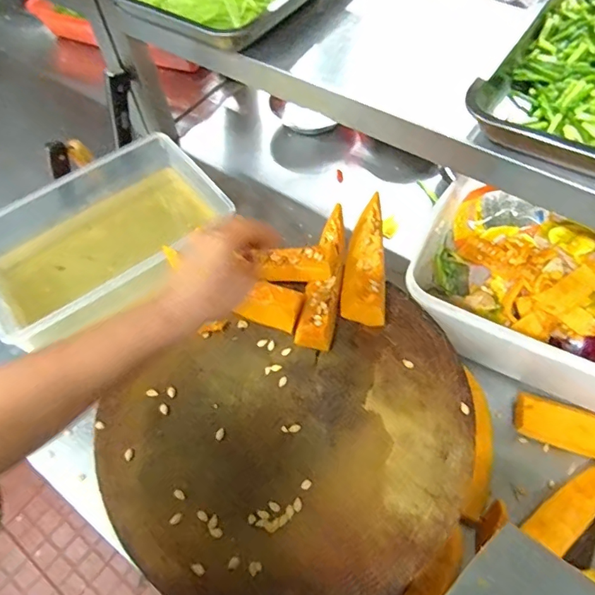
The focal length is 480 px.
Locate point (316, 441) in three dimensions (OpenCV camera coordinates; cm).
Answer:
(2.0, 15.0, 50.5)

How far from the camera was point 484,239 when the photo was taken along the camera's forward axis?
681mm

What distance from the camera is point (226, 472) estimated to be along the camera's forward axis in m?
0.50

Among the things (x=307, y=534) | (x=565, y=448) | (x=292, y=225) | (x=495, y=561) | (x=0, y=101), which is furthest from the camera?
(x=0, y=101)

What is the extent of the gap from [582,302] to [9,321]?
74.9cm

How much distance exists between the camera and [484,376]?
64.1 centimetres

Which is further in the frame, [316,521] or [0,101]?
[0,101]

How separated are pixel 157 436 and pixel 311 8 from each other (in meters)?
0.60

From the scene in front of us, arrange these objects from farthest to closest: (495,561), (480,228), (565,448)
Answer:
(480,228), (565,448), (495,561)

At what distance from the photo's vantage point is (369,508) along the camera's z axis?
1.516 feet

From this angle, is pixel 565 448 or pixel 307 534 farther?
pixel 565 448

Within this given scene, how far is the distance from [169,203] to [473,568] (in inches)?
27.03

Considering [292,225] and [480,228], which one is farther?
[292,225]

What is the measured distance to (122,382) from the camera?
54.8 cm

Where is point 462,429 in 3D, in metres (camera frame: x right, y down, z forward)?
(0.169, 0.136, 0.499)

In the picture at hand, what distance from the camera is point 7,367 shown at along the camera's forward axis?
351 millimetres

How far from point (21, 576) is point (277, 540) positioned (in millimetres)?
1222

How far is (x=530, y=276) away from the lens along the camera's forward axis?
591mm

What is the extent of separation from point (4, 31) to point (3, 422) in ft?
4.17

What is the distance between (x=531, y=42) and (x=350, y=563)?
59.4cm

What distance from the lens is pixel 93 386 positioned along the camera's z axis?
38.1cm

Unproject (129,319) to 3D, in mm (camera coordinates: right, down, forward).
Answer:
(-134, 17, 386)

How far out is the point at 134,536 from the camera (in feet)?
1.52
